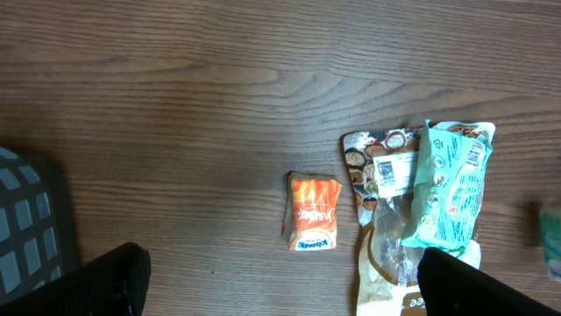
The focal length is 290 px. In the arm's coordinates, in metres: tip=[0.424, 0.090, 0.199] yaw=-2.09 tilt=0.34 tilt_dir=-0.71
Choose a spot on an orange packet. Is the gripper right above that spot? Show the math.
Orange packet: pixel (314, 189)
Where the gripper would land: (267, 167)
Gap right in the image ≈ 0.045 m
Gap up in the image ≈ -0.017 m
Image right, in the arm's axes = (cos(yaw), sin(yaw)) = (cos(-2.09), sin(-2.09)) = (-0.496, -0.868)
Image up, in the arm's axes = (-sin(yaw), cos(yaw)) = (0.868, -0.496)
Move = gap right × image right + gap up × image up = 0.045 × (-0.496, -0.868) + (-0.017) × (0.868, -0.496) = (-0.037, -0.031) m
Target = tip + move = (0.424, 0.090) + (-0.037, -0.031) = (0.387, 0.059) m
Distance to move = √((-0.037)² + (-0.031)²) = 0.048 m
Lined up (within 0.02 m)? 0.048 ≥ 0.02, so no
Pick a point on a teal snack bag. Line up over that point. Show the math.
Teal snack bag: pixel (454, 149)
Where the gripper would land: (267, 167)
Gap right in the image ≈ 0.173 m
Gap up in the image ≈ 0.023 m
Image right, in the arm's axes = (cos(yaw), sin(yaw)) = (cos(-2.09), sin(-2.09)) = (-0.496, -0.868)
Image up, in the arm's axes = (-sin(yaw), cos(yaw)) = (0.868, -0.496)
Move = gap right × image right + gap up × image up = 0.173 × (-0.496, -0.868) + 0.023 × (0.868, -0.496) = (-0.066, -0.162) m
Target = tip + move = (0.424, 0.090) + (-0.066, -0.162) = (0.358, -0.072) m
Distance to move = √((-0.066)² + (-0.162)²) = 0.175 m
Lined up before moving (within 0.02 m)? 0.175 ≥ 0.02, so no
